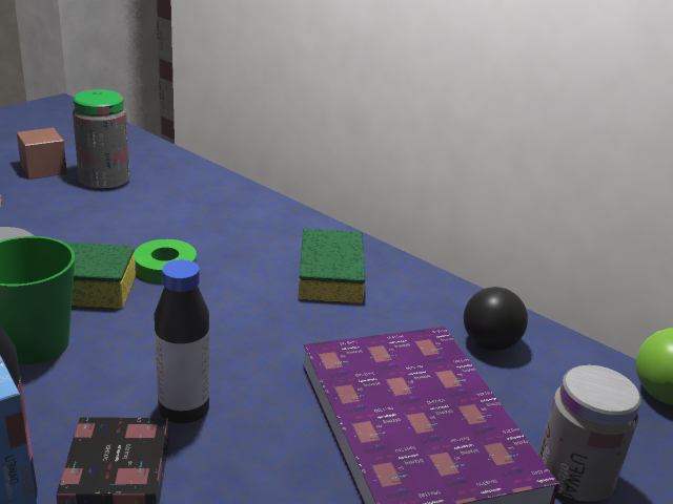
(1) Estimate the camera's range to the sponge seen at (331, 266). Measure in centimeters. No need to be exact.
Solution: About 90 cm from the camera.
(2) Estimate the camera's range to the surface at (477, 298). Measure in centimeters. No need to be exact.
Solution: About 82 cm from the camera.
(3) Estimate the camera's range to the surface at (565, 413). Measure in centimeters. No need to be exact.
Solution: About 64 cm from the camera.
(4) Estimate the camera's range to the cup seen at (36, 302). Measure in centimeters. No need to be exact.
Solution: About 72 cm from the camera.
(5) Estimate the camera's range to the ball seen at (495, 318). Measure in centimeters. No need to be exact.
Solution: About 80 cm from the camera.
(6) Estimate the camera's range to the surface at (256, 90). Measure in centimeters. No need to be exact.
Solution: About 147 cm from the camera.
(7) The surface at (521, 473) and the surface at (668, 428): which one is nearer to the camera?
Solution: It's the surface at (521, 473).
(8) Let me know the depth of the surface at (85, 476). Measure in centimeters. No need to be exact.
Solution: It's roughly 61 cm from the lens.
